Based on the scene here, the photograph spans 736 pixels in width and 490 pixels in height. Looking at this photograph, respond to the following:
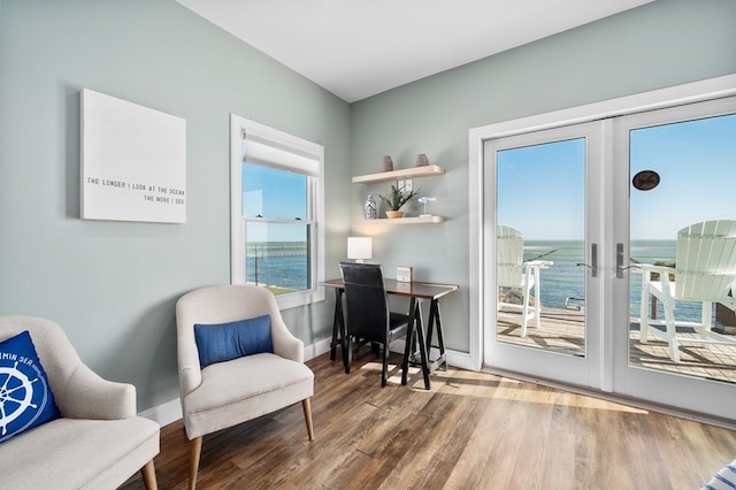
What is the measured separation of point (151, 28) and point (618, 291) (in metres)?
3.66

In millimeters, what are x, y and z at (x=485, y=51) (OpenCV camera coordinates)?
(1002, -1647, 2645)

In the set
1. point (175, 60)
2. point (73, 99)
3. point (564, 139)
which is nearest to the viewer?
point (73, 99)

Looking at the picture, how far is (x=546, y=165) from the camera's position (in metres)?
2.58

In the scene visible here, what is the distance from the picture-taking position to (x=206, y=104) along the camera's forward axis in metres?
2.28

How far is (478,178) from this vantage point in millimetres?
2770

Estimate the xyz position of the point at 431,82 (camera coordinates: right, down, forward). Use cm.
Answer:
(62, -158, 303)

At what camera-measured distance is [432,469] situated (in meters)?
1.62

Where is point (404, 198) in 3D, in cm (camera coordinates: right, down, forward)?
(37, -48, 319)

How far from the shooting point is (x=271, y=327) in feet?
7.15

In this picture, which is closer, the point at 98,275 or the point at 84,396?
the point at 84,396

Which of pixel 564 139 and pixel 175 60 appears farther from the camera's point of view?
pixel 564 139

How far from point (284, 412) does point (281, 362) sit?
0.54m

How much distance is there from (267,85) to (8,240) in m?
2.02

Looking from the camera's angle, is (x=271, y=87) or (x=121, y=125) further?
(x=271, y=87)

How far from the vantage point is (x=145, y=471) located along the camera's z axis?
127cm

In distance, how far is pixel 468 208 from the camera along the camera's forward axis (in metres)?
2.83

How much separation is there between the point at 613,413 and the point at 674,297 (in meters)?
0.90

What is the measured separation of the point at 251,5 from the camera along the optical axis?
2.12 meters

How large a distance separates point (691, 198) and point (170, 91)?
140 inches

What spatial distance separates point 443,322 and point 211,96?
2.73 metres

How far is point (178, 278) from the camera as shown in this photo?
212 centimetres

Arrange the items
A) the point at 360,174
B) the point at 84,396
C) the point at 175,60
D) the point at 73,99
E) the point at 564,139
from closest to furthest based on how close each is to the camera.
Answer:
the point at 84,396 < the point at 73,99 < the point at 175,60 < the point at 564,139 < the point at 360,174
